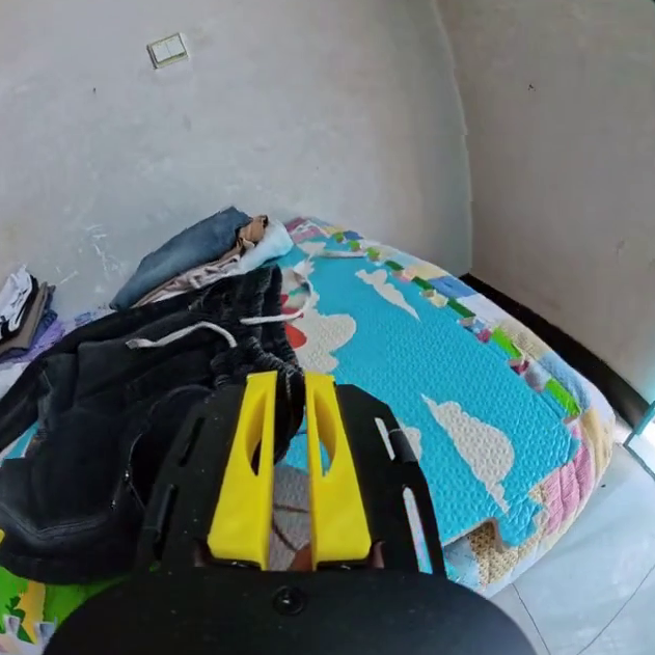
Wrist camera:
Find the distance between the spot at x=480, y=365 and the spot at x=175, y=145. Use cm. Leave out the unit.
141.1
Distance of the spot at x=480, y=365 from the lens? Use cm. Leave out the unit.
40.2
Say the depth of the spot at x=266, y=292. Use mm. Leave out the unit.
676
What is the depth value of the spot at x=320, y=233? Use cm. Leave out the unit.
110.4
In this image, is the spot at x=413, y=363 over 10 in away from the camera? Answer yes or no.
yes
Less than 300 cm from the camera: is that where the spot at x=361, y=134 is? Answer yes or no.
yes
